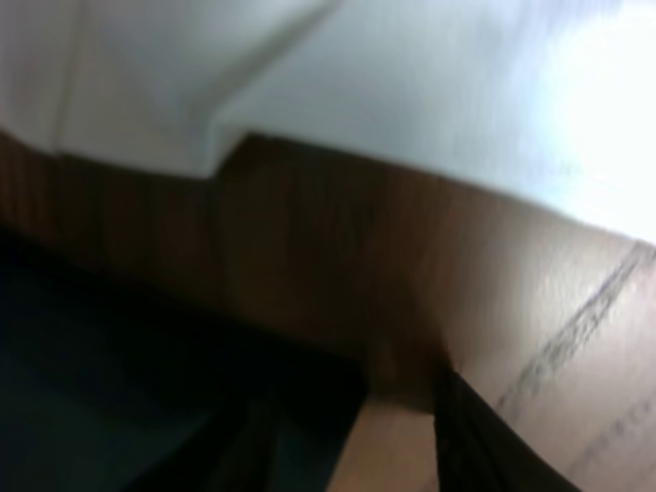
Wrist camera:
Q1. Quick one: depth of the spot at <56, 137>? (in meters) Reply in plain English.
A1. 0.080 meters or so.

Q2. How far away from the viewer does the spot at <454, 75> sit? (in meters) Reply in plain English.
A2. Roughly 0.066 meters from the viewpoint.

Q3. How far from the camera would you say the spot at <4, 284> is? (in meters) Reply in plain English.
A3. Around 0.100 meters.

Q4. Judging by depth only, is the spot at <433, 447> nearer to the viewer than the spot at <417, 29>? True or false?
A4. False

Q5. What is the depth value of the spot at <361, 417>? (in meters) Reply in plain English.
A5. 0.100 meters.

